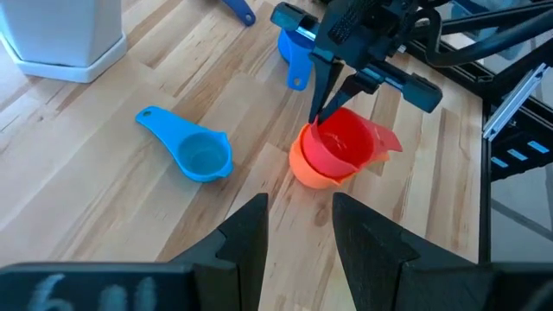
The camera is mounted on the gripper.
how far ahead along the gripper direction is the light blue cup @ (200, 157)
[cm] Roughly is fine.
22 centimeters ahead.
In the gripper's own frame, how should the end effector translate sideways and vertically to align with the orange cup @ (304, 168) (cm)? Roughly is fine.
The sideways and vertical offset from the gripper's axis to the orange cup @ (304, 168) is 2 centimeters to the right and 7 centimeters down.
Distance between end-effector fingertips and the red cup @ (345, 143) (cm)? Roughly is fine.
That's about 25 centimeters.
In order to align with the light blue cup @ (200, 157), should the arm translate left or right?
Left for the light blue cup @ (200, 157).
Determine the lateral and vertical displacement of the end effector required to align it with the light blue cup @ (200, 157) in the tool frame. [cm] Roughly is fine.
You'd move 11 centimeters to the left and 6 centimeters down.
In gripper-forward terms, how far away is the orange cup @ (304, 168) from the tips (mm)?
About 214 millimeters along the axis.
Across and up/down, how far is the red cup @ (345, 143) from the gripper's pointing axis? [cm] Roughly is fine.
In the tool frame, pointing the fingers straight at the red cup @ (345, 143) calls for a shift of 7 centimeters to the right and 5 centimeters down.
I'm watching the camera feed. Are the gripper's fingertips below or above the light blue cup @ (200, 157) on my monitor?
In the photo, the gripper's fingertips are below the light blue cup @ (200, 157).
